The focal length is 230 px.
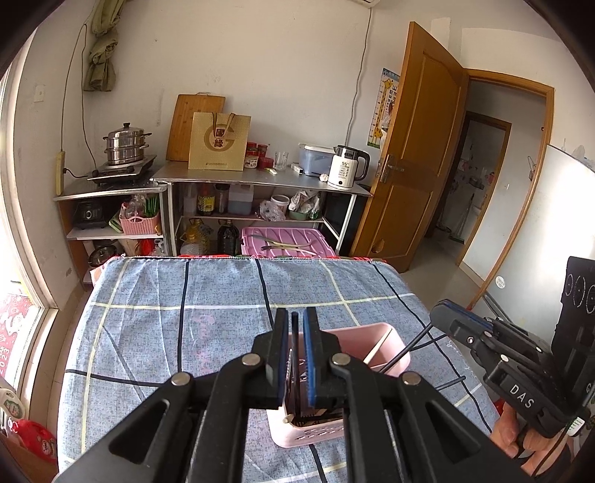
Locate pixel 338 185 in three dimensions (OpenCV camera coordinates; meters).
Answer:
(0.247, -0.391, 1.214)

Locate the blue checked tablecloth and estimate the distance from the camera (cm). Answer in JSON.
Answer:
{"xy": [208, 297], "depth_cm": 41.5}

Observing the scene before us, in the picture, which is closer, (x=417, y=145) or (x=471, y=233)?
(x=417, y=145)

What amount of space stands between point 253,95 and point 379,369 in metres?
1.530

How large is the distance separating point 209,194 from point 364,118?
49.15 inches

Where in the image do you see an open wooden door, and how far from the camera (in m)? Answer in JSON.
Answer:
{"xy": [417, 149], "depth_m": 1.223}

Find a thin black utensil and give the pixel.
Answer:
[295,357]

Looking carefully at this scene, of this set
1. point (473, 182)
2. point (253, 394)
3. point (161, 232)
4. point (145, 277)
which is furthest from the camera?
point (473, 182)

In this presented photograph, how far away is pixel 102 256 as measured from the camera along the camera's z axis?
105.5 cm

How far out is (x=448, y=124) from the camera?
1.188 metres

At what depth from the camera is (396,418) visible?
0.058 metres

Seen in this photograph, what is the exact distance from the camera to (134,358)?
0.882ft

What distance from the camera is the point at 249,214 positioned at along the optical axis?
1.495 metres

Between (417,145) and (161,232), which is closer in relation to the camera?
(161,232)

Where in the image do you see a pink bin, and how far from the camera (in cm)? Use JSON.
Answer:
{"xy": [286, 242], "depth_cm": 140.4}

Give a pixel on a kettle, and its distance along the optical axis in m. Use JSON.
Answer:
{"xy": [348, 167], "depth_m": 1.152}

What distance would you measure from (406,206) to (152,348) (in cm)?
166.3

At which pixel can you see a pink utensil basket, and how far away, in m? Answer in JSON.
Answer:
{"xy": [376, 336], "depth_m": 0.263}

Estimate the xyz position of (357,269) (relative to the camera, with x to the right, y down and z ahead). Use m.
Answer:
(0.169, 0.038, 0.595)

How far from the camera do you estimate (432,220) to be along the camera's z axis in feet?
9.337

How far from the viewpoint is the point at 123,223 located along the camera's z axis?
3.081ft

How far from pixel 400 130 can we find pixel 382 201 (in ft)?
1.548

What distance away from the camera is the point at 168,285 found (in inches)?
16.46
